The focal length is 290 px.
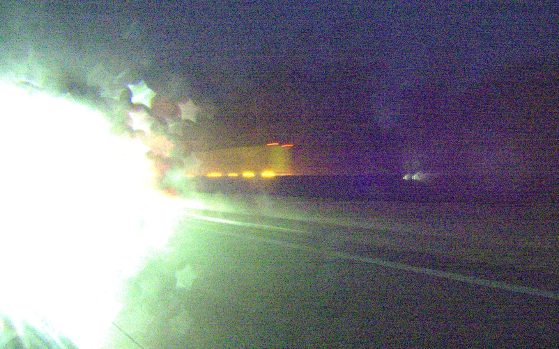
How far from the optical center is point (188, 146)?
3272mm

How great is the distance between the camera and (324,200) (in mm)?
7250

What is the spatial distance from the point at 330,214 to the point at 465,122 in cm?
2943

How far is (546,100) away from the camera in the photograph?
25.0 metres

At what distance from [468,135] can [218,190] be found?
94.6 feet

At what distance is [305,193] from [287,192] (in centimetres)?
62

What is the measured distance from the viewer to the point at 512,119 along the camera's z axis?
2716 centimetres

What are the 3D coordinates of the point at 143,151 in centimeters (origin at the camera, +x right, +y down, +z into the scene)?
(-162, -26, 357)

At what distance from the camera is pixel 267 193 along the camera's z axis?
8993mm

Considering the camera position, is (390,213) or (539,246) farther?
(390,213)

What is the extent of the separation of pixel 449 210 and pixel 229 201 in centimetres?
638

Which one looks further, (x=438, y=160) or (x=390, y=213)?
(x=438, y=160)

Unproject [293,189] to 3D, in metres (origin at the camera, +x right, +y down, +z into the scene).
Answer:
(0.55, 0.48, 9.01)

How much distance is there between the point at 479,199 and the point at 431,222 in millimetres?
994

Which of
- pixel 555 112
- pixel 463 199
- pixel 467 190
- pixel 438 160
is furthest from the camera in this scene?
pixel 438 160

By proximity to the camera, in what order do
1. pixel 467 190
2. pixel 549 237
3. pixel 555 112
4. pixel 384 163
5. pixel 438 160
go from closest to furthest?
pixel 549 237 < pixel 467 190 < pixel 555 112 < pixel 438 160 < pixel 384 163

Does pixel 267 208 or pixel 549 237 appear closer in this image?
pixel 549 237

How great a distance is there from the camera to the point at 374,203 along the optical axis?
6395mm

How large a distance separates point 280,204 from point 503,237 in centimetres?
495

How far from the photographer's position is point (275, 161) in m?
29.9

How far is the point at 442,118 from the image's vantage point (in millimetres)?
30761

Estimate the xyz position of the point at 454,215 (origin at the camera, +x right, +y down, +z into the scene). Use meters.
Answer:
(3.32, 0.75, 5.38)

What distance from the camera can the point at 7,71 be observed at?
3.48 feet
